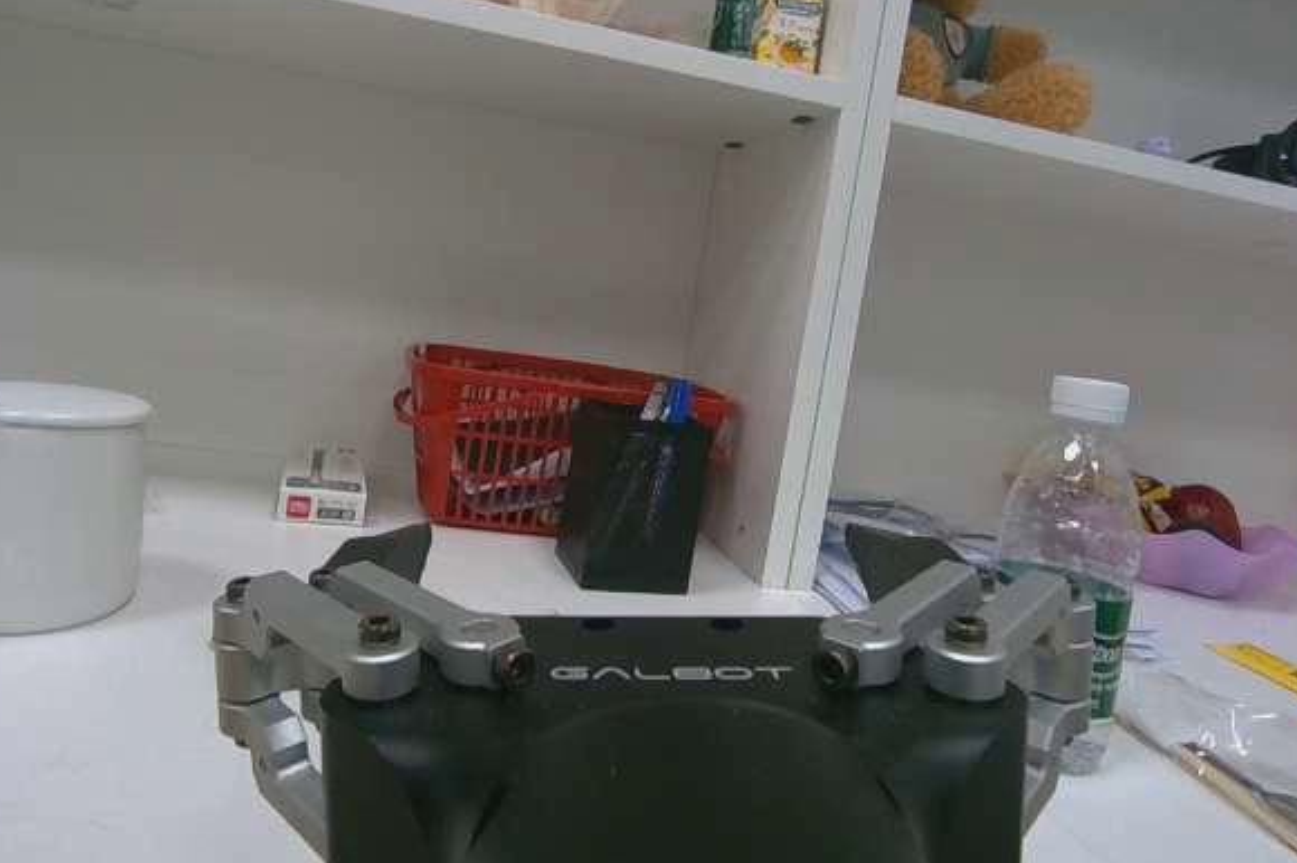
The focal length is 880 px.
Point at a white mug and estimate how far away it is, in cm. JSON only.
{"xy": [19, 499], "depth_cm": 36.5}
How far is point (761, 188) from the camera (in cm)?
70.1
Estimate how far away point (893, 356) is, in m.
0.871
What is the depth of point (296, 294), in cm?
74.4
